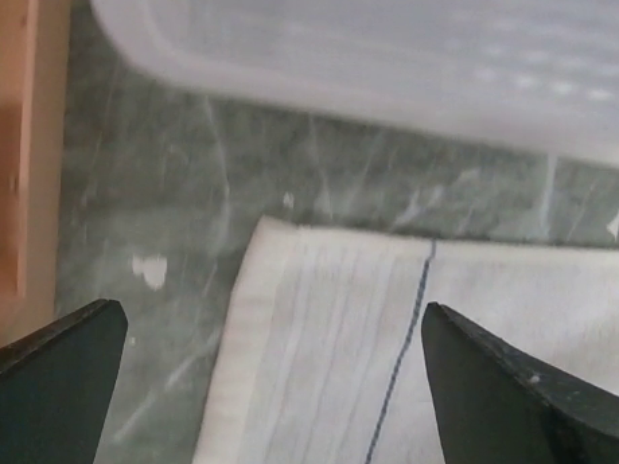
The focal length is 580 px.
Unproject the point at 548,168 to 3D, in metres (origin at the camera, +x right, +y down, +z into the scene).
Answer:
(0.090, -0.024, 0.221)

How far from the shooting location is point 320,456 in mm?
235

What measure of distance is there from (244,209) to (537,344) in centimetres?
13.5

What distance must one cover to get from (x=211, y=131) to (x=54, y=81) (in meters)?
0.05

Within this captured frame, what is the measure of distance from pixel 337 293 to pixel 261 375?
0.140ft

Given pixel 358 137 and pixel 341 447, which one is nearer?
pixel 358 137

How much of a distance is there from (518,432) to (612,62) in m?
0.17

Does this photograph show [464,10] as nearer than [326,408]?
Yes

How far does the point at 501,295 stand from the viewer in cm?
23.1

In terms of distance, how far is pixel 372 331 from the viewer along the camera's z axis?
224 mm

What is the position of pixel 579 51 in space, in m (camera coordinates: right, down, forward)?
(0.095, -0.064, 0.208)

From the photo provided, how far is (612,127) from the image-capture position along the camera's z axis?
21.9 centimetres

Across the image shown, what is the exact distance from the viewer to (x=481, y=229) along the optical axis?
0.22 metres

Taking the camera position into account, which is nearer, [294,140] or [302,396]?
[294,140]

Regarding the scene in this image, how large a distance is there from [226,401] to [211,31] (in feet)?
0.44

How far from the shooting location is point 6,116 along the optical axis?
16.9 centimetres

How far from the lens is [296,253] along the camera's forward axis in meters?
0.21

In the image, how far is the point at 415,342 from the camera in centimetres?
22.9

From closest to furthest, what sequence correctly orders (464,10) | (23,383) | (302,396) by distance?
(23,383), (464,10), (302,396)

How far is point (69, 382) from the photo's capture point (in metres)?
0.11

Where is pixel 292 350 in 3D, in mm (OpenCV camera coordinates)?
(-7, 45, 220)

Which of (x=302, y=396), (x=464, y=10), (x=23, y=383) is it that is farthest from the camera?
(x=302, y=396)
